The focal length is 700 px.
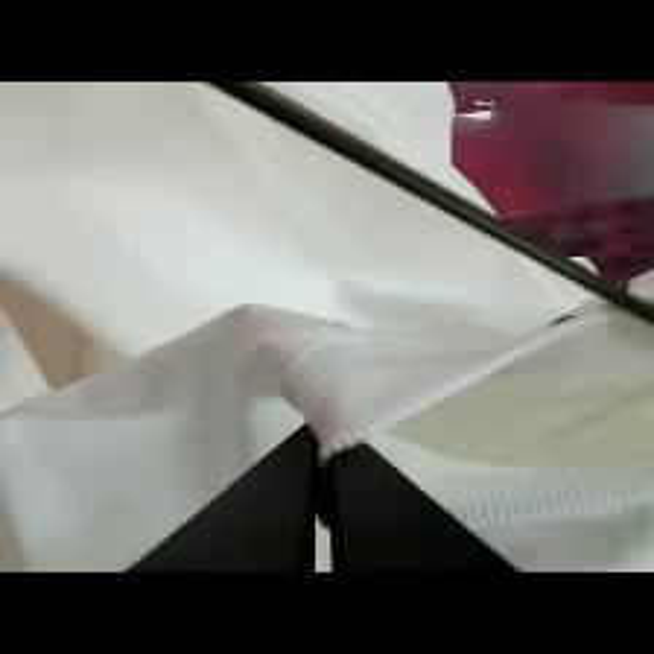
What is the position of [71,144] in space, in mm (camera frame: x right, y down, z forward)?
(-98, -81, 293)

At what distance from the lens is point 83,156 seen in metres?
0.296

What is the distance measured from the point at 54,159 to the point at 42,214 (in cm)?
2.4

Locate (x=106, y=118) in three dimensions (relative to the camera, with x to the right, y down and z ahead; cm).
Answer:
(-8.5, -9.4, 30.1)

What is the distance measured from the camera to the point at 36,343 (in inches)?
11.64

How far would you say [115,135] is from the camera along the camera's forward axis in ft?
0.996

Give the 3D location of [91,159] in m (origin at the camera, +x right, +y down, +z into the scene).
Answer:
(-0.091, -0.076, 0.298)

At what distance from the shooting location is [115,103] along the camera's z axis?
0.302 meters

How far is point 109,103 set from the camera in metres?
0.301

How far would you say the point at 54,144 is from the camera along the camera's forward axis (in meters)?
0.288

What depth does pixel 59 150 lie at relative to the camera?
29.0 centimetres

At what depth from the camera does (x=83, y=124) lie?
29.5cm

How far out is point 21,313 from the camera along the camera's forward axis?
0.290 meters
